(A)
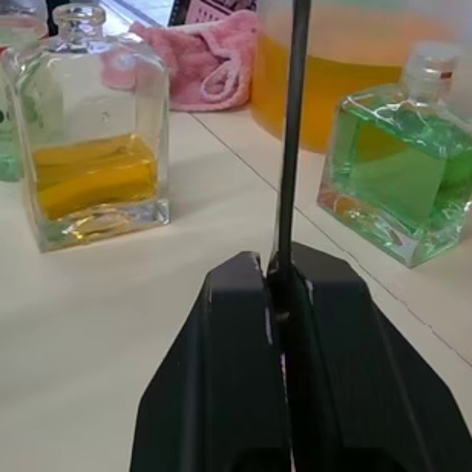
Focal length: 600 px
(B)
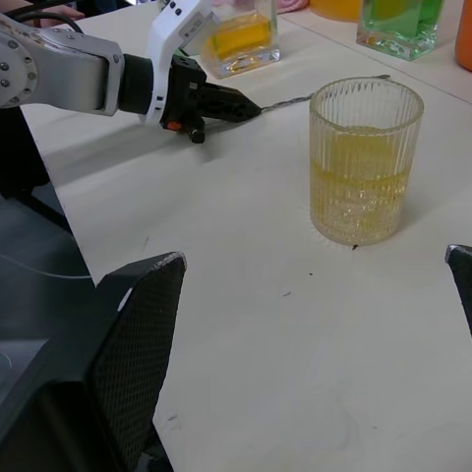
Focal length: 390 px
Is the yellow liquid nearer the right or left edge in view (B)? right
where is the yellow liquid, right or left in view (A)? left
